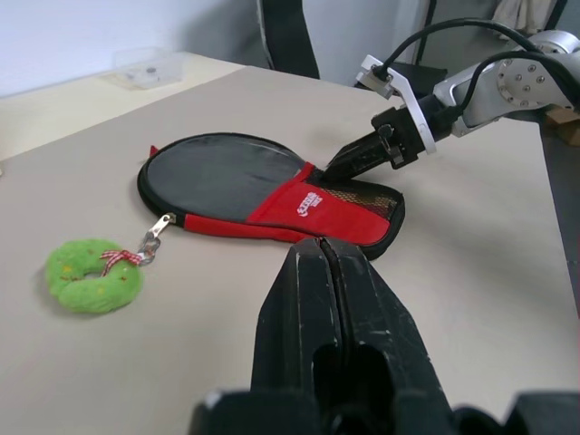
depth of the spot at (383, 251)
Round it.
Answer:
~33cm
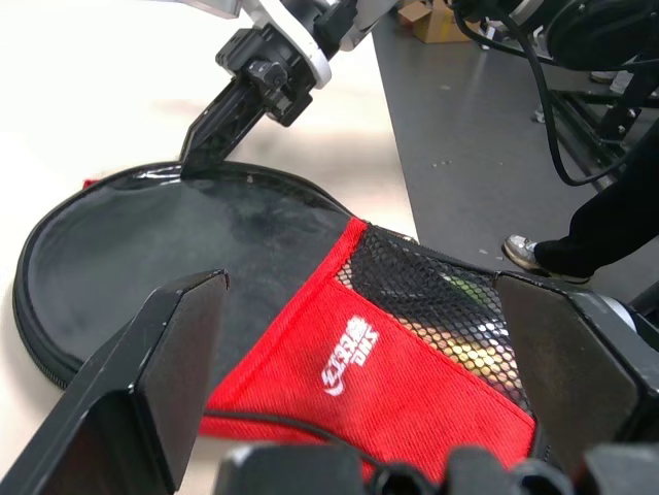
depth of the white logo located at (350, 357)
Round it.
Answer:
~18cm
